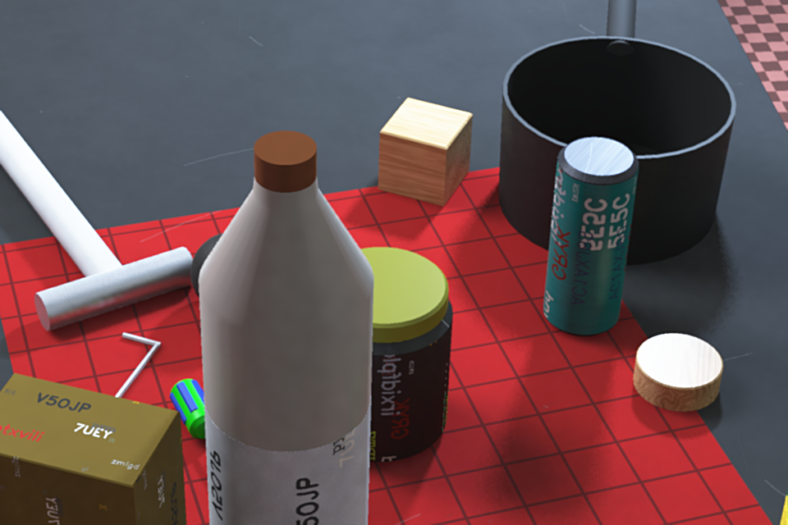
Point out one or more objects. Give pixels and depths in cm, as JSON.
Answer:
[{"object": "can", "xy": [589, 235], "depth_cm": 119.9}, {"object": "hex key", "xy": [143, 363], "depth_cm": 121.4}]

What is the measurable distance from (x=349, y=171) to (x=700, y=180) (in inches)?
10.89

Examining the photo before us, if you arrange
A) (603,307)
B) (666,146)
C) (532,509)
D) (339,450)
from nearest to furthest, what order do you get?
1. (339,450)
2. (532,509)
3. (603,307)
4. (666,146)

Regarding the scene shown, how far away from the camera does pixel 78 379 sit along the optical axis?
1204 mm

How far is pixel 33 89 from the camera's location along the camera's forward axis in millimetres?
1494

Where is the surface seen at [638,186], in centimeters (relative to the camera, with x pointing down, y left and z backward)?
(-5.3, -17.1, -127.8)

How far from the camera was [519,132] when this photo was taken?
4.273 feet

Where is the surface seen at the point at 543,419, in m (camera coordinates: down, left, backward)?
(0.102, -0.097, -1.185)

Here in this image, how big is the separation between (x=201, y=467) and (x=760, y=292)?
429 millimetres

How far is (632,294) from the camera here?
50.99 inches

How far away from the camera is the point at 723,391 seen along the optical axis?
3.978 ft

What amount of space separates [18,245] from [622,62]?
1.571 ft

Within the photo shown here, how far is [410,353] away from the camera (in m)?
1.092

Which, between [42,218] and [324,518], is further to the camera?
[42,218]

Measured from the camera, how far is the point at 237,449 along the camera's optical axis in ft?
3.068

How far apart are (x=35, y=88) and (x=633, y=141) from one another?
489 millimetres

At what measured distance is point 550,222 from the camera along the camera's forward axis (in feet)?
4.323
